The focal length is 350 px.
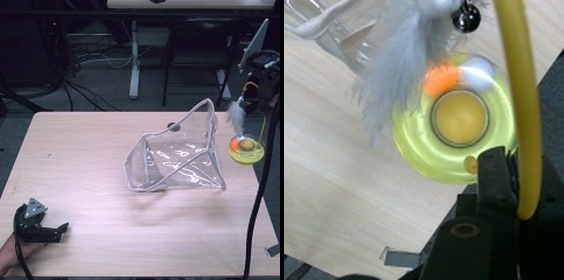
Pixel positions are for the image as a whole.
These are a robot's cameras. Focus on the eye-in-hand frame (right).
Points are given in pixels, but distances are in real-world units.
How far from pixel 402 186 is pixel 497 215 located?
0.368 metres

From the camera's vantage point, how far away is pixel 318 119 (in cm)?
41.9

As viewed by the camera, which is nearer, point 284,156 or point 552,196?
point 552,196

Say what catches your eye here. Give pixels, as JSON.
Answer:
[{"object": "small bell", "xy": [466, 13]}]

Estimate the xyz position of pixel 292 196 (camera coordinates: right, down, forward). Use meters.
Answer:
(-0.153, 0.068, 0.435)

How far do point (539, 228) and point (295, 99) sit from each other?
381 mm

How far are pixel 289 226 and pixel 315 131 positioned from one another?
0.403 ft

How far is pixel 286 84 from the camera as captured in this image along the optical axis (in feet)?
1.339

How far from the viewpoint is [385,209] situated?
44.7cm

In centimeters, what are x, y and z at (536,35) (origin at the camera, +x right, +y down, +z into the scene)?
(13.9, -12.9, 41.5)

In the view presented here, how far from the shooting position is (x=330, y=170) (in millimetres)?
432

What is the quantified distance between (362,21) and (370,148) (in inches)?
5.67

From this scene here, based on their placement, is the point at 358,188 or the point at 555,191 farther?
the point at 358,188

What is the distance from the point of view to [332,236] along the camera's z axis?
450 millimetres

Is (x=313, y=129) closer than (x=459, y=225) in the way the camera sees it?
No

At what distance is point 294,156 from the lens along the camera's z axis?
1.396ft

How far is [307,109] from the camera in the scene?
0.415 m

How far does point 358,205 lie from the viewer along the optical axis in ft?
1.456
